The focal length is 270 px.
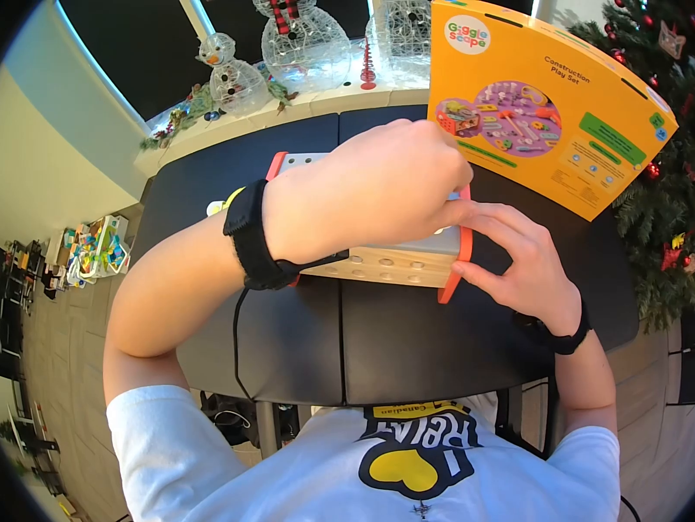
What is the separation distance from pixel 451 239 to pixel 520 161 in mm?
290

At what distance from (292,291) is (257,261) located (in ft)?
0.993

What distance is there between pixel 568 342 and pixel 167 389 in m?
0.399

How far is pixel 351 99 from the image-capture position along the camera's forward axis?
3.844ft

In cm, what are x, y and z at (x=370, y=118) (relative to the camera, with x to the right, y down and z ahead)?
(5.4, -36.0, 60.9)

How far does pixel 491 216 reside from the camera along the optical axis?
0.222 metres

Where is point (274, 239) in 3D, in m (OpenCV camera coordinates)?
(-0.040, -0.012, 0.143)

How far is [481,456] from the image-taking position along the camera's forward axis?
0.219 m

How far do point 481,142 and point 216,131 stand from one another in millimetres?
1454

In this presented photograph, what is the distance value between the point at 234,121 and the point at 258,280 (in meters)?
1.455

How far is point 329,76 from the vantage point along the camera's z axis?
1103 millimetres

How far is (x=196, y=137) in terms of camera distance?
53.07 inches

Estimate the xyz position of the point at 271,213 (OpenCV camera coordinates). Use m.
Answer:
(-0.043, -0.027, 0.146)

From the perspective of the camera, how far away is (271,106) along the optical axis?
1.209 metres

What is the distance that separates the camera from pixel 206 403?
72.8cm

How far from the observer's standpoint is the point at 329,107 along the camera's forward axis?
1234 millimetres

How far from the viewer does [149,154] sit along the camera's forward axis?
4.705 ft

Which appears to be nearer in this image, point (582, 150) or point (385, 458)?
point (385, 458)

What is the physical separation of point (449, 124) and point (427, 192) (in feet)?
1.188
